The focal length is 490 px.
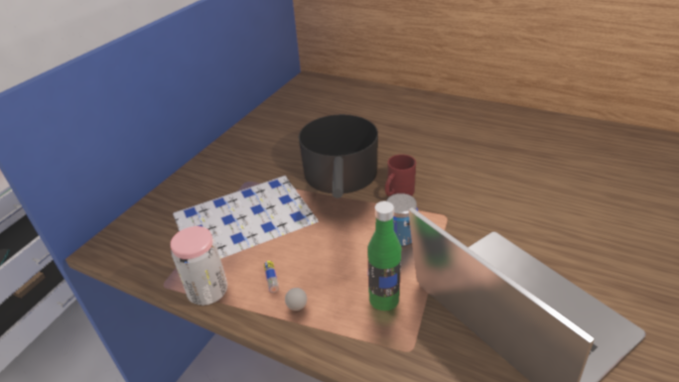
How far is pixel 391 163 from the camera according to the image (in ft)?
3.89

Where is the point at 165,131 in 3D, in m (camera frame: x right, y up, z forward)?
(-0.459, 0.157, 1.276)

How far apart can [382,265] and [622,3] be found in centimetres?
95.6

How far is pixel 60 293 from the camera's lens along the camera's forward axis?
1.66m

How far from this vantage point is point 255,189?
1.25 metres

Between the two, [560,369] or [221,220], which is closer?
[560,369]

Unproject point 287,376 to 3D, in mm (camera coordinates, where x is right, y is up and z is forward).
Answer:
(-170, -603, 1585)

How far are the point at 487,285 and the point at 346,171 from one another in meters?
0.51

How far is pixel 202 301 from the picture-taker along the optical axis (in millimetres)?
945

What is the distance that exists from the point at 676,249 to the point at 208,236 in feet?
3.08

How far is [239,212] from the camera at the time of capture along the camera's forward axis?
3.859ft

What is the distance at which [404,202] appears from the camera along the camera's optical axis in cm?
102.3

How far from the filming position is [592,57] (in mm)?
1337

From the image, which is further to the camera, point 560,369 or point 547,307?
point 560,369

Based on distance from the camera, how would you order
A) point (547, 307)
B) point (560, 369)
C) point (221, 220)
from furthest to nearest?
1. point (221, 220)
2. point (560, 369)
3. point (547, 307)

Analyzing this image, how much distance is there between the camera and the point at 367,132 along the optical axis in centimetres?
128.4

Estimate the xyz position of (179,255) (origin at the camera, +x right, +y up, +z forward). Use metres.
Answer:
(-0.290, -0.116, 0.876)

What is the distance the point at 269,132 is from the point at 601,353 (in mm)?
1019

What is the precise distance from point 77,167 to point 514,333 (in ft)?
3.09

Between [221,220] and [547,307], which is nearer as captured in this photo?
[547,307]

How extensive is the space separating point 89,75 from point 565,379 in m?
1.06

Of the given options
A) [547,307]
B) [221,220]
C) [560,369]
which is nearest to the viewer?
[547,307]

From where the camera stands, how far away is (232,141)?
1438 mm
